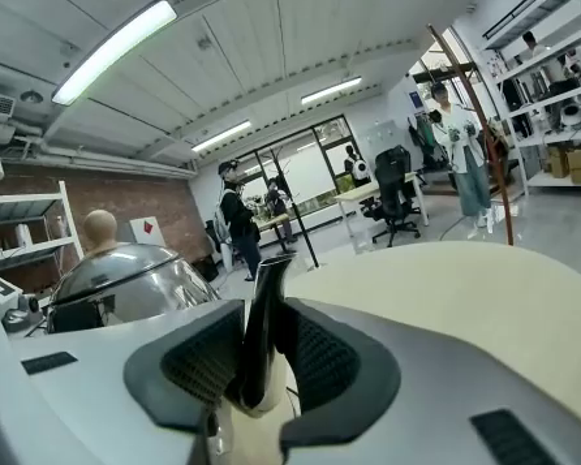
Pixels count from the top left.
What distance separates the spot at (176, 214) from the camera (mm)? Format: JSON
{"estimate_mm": 3929}
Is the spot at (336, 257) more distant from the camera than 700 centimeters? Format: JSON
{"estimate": false}
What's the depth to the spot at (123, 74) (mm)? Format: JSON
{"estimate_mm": 1196}
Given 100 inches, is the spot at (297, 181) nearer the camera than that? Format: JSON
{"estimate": false}
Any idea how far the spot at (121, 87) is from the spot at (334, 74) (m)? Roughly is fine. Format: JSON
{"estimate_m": 3.45}
